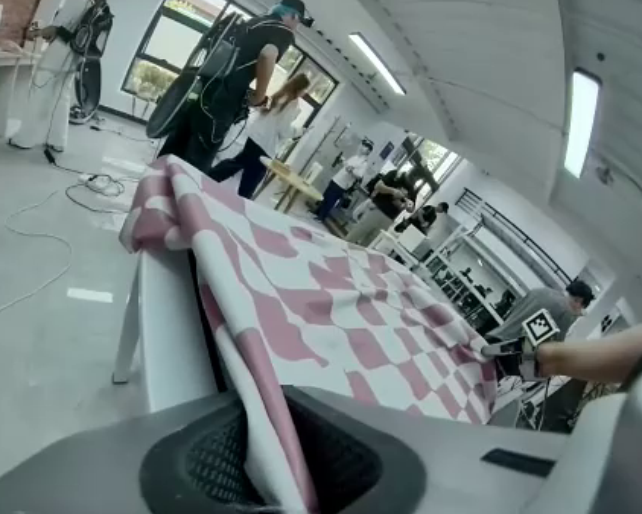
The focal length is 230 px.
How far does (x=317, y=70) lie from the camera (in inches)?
190.38

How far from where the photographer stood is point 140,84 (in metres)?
3.145

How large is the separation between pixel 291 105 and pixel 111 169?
207.2cm

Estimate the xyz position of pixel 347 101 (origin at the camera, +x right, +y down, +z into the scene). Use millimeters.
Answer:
(798, -4005, 5503)

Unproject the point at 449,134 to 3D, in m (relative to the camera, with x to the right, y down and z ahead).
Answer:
(2.761, -2.576, 4.482)

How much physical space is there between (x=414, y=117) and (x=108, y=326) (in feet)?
22.128

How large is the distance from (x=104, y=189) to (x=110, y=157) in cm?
88.1

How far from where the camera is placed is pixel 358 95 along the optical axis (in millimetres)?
5527

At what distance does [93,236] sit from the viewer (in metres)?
1.111

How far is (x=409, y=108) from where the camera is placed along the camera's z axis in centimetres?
507.8

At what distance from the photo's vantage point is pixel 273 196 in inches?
175.70

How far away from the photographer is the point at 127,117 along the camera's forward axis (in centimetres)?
316.1

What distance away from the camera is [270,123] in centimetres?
243.2

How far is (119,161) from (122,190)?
71.9 centimetres

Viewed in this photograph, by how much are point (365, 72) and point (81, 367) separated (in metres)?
6.762

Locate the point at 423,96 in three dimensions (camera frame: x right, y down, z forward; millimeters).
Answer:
(1949, -2912, 3768)

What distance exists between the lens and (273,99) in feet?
7.681
